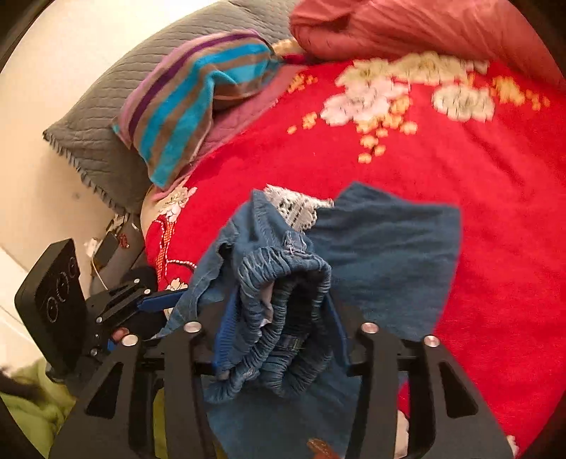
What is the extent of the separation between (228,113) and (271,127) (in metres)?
0.253

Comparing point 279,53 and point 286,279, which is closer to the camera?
point 286,279

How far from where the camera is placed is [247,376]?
10.2 centimetres

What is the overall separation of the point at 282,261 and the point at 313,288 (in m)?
0.021

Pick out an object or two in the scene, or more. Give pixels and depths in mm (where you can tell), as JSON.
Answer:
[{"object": "grey pillow", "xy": [106, 117]}, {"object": "striped pillow", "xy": [198, 102], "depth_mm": 475}, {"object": "elastic waistband", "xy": [283, 282], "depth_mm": 105}]

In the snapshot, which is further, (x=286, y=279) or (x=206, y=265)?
(x=206, y=265)

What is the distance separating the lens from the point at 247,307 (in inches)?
3.92

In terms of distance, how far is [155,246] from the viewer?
15.10 inches

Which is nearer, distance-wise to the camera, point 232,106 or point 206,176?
point 206,176

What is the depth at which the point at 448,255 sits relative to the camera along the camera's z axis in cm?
10.6

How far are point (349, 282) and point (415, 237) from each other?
55mm

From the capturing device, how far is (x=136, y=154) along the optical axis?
0.652 m

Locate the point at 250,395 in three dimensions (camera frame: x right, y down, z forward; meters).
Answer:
(-0.022, 0.117, 0.123)

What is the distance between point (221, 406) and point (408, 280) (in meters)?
0.163

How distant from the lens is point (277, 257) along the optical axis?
10.2cm

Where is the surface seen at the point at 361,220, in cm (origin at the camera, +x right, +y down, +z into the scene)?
(5.9, -0.9, 15.4)

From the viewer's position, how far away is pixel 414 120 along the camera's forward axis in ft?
0.699

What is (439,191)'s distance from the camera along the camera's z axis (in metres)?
0.153
